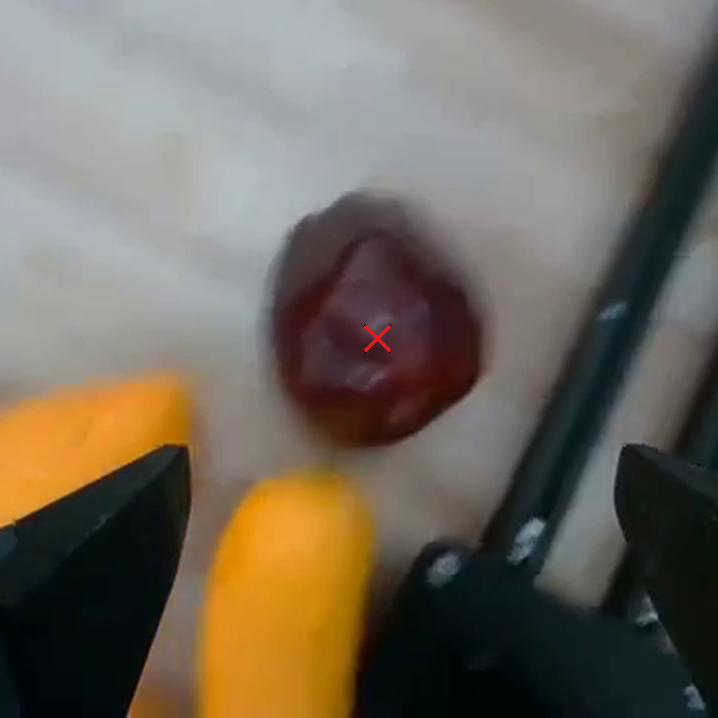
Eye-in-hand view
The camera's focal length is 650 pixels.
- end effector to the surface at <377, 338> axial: 8.7 centimeters.
